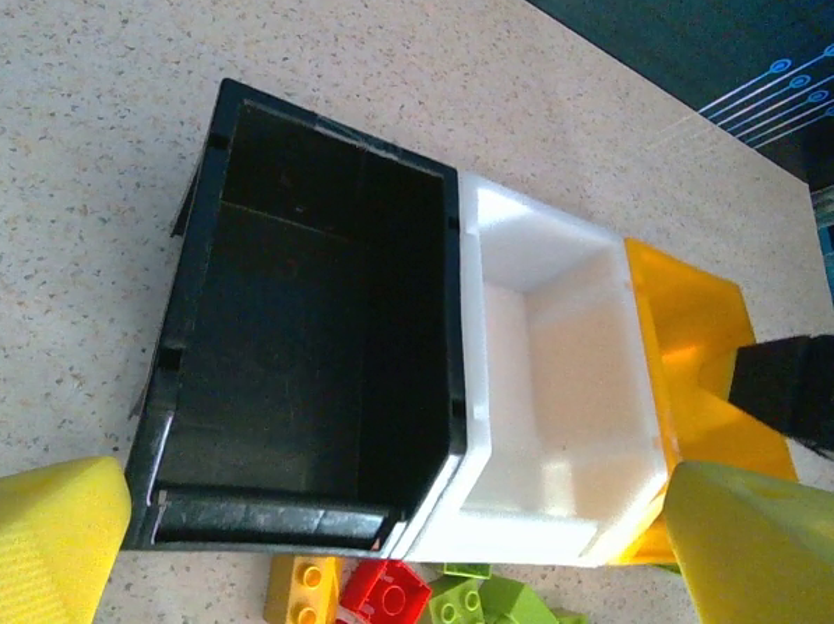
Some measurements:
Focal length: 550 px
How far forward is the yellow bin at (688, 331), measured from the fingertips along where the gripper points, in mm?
approx. 256 millimetres
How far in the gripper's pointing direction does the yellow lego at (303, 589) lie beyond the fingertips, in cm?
approx. 8.3 centimetres
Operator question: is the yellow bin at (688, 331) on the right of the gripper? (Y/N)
Y
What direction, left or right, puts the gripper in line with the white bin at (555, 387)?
right
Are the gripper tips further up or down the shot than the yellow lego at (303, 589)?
up
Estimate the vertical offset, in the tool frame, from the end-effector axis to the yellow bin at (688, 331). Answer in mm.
down: 124 millimetres
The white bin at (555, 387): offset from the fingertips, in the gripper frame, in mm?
right: 100 millimetres / down: 137 millimetres / forward: 209 millimetres
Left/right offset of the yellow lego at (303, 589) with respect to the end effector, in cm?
left: 3.9 centimetres
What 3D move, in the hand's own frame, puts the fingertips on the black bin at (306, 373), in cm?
left: 4.6 centimetres / down: 9.6 centimetres / forward: 16.5 centimetres
